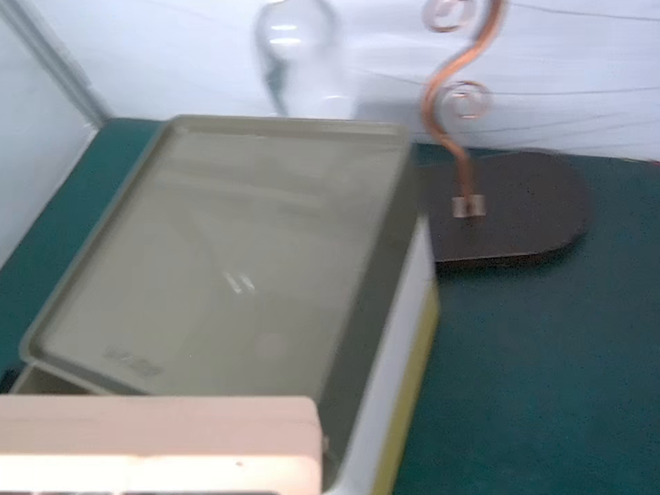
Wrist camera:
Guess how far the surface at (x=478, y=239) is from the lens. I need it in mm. 475 mm.
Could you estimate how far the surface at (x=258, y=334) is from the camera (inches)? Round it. 10 in.
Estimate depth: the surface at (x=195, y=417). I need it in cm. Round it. 9 cm.
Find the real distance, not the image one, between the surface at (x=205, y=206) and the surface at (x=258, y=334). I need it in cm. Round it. 11 cm.
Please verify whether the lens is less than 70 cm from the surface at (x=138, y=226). Yep.
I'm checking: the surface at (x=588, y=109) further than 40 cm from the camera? Yep.
